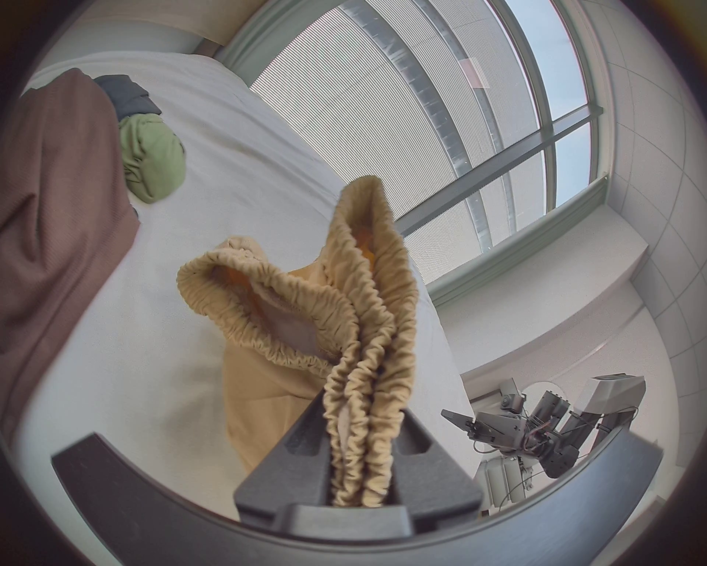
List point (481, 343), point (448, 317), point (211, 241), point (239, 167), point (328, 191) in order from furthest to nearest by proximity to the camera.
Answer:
point (448, 317) > point (481, 343) > point (328, 191) > point (239, 167) > point (211, 241)

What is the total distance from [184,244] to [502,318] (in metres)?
2.218

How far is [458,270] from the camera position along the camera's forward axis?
1700mm

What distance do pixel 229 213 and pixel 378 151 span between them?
3.729 feet

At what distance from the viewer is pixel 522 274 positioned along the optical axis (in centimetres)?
158.2

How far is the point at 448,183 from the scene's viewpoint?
1.237 metres

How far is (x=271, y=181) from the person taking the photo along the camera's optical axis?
0.353m

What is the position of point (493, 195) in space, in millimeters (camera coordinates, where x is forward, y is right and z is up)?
(1231, 1111, 706)

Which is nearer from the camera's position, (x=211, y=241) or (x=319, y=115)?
(x=211, y=241)

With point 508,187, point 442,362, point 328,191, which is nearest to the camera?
point 328,191

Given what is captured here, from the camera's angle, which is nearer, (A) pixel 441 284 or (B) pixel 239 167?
(B) pixel 239 167

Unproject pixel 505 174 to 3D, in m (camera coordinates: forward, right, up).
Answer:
(1.106, 1.172, 0.839)

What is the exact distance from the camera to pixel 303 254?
33.0 cm

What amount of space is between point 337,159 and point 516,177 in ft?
4.612

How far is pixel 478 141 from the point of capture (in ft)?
3.266

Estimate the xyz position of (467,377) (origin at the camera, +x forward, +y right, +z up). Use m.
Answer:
(1.804, 1.260, -1.038)

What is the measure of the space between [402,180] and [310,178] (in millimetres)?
895

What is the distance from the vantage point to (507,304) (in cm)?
160.0

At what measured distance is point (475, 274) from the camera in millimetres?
1691

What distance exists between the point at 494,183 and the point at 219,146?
1686mm

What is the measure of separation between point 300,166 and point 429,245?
129.7 centimetres

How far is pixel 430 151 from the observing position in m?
1.057

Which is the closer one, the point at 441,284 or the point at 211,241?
the point at 211,241
